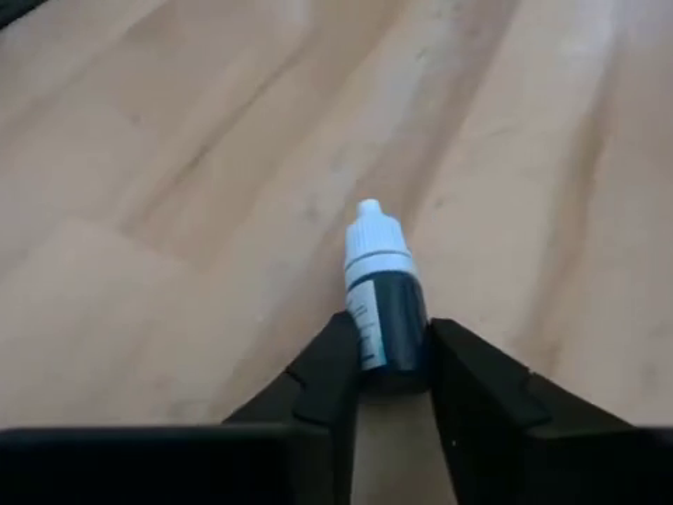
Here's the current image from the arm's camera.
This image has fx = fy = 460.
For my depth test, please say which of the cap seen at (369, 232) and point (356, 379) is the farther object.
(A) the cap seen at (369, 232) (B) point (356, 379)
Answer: A
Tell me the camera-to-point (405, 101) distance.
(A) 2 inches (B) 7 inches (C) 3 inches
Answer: B
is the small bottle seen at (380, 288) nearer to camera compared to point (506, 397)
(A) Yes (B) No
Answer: B
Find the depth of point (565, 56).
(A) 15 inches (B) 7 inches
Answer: B
